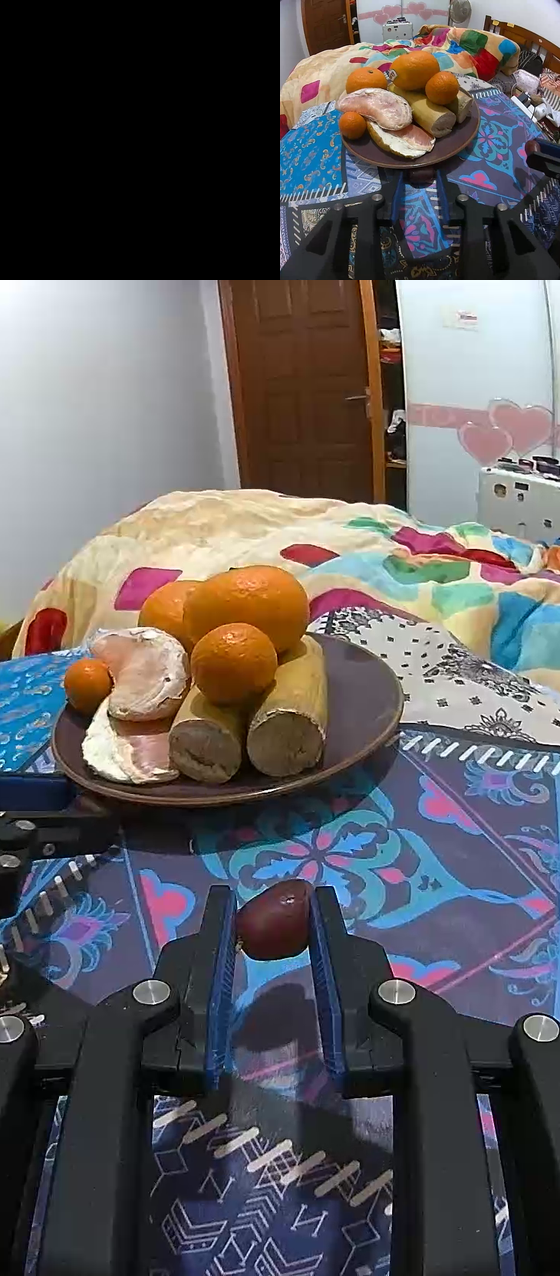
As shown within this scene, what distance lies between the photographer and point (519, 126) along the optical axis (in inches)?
7.01

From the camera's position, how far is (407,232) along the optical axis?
97 millimetres

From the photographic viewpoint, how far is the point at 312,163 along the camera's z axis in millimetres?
138

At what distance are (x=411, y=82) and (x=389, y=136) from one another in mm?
65

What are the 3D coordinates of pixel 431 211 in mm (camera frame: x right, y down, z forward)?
(10, 66, 109)

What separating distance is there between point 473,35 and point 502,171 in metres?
0.674

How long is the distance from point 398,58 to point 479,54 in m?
0.555

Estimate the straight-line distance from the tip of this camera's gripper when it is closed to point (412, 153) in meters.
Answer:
0.024

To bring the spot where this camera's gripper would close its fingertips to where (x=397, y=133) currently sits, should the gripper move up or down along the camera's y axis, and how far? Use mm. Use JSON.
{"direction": "up", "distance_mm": 40}

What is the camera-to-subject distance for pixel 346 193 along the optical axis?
11.8 cm

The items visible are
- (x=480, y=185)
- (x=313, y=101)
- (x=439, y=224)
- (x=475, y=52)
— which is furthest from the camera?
(x=475, y=52)

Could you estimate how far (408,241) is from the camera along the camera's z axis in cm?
9.1

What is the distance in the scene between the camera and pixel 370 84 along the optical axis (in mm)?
161

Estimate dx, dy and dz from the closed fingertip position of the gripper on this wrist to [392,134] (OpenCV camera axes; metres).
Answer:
(-0.028, -0.039, 0.000)

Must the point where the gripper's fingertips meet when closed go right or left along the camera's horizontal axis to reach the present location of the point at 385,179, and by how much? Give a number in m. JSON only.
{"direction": "left", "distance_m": 0.036}

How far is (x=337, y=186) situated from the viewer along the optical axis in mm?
122

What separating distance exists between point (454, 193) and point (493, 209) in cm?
3.1

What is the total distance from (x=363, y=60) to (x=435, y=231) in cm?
58.3

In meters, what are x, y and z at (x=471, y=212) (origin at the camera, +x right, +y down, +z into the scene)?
(0.029, 0.042, 0.064)

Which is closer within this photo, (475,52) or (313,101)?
(313,101)

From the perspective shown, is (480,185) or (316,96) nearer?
(480,185)

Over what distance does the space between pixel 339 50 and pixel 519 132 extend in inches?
36.97

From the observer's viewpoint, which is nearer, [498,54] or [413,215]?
[413,215]

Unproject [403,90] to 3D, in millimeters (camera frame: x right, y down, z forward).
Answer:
(-21, -63, 161)

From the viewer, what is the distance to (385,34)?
1149 mm

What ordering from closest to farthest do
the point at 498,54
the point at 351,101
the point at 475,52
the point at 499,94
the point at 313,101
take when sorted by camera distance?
the point at 351,101 → the point at 499,94 → the point at 313,101 → the point at 498,54 → the point at 475,52

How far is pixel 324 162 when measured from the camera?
0.460 ft
